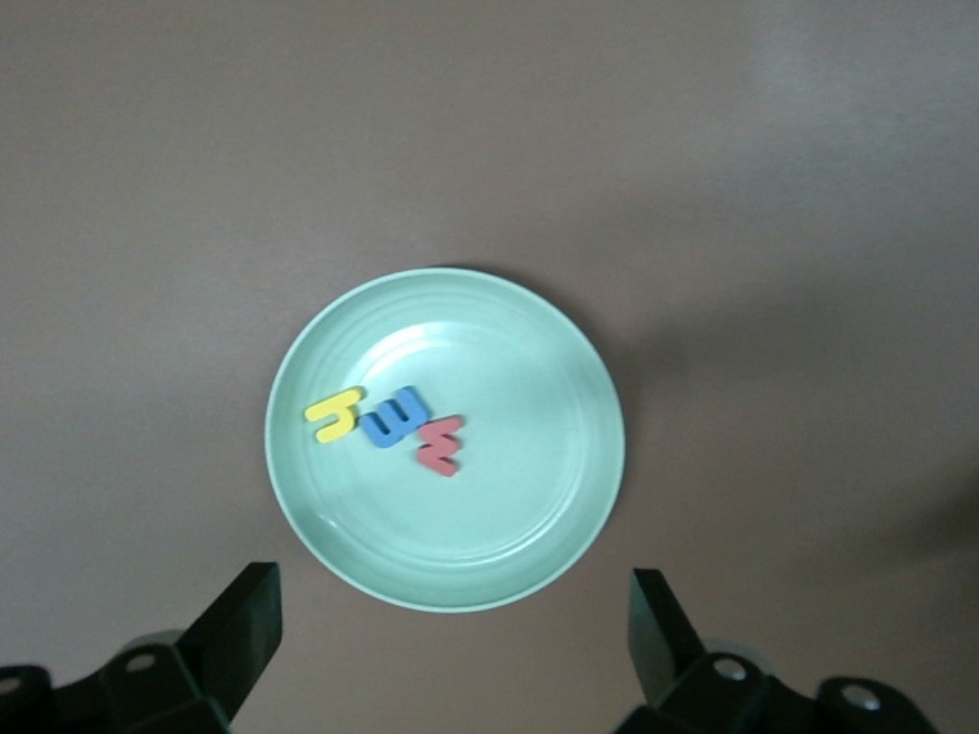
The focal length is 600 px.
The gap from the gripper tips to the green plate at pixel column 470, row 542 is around 0.199 metres.
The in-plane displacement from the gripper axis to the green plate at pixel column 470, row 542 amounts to 0.004 metres to the left and 0.057 metres down.
